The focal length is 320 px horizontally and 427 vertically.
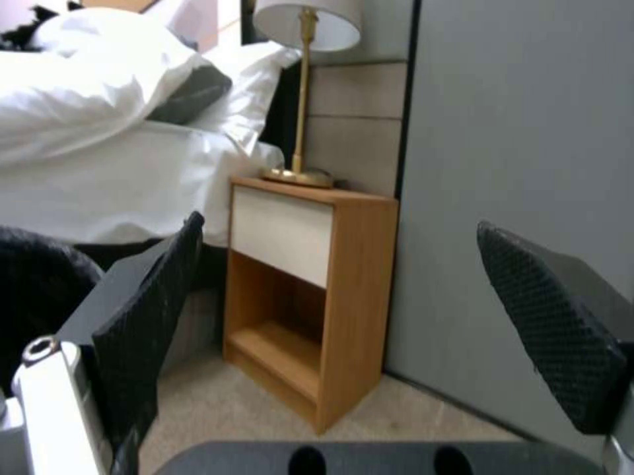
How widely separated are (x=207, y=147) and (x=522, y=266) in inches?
32.26

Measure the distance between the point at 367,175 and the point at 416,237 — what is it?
206mm

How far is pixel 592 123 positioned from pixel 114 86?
1.014 meters

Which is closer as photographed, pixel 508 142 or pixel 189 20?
pixel 508 142

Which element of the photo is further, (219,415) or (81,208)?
(219,415)

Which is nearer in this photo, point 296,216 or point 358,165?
point 296,216

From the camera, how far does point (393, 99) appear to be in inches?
36.97

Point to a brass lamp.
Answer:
(303, 92)

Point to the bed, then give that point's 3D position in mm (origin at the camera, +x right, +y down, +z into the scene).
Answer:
(113, 153), at (-404, -126, 634)

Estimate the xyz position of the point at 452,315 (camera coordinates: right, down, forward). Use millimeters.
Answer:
(383, 166, 910)

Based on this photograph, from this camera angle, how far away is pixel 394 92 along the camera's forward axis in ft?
3.069

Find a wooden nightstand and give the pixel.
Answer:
[306, 289]

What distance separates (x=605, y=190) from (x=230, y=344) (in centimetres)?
98.1

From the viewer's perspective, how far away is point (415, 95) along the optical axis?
0.919 metres

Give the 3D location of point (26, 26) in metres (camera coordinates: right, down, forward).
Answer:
(-0.667, -0.364, 0.735)

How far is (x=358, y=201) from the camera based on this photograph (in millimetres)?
743

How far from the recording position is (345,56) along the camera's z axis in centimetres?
100.8

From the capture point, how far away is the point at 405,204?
0.959 meters

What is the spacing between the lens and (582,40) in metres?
0.718

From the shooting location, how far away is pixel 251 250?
86.6cm
